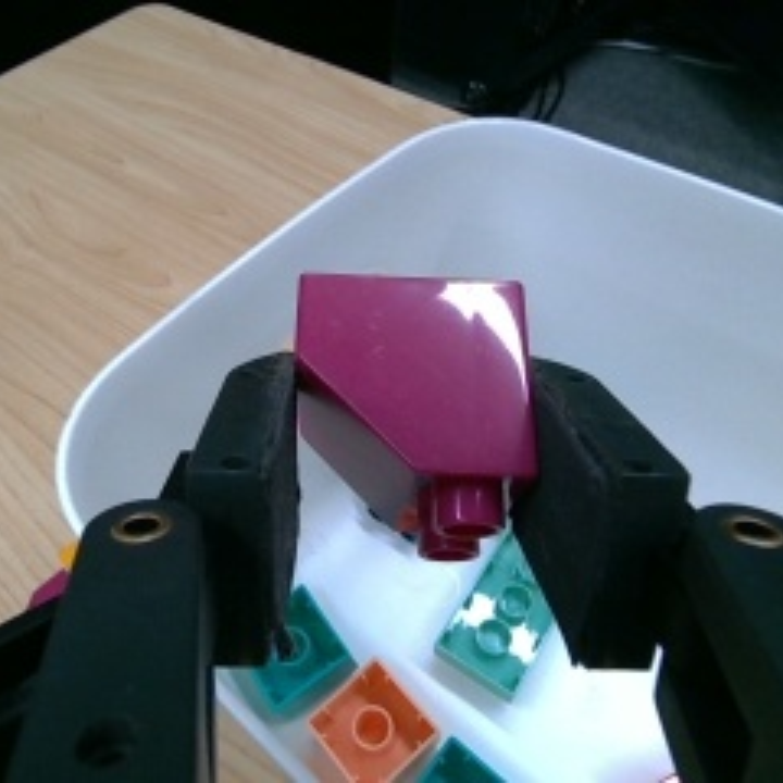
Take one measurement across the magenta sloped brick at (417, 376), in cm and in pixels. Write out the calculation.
Physical size ≈ 3.7 cm
Opposite edges: (417, 278), (417, 536)
Size in the image = 536 − 278 = 258 px
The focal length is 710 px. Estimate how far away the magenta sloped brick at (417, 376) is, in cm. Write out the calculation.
Distance = focal length × physical size ÷ size in the image = 710 × 3.7 ÷ 258 = 10.2 cm
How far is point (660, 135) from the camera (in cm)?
156.3
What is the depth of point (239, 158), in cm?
47.5
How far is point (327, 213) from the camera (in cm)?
20.4
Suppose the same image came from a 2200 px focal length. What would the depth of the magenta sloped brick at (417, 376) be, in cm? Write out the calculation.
Distance = focal length × physical size ÷ size in the image = 2200 × 3.7 ÷ 258 = 31.6 cm
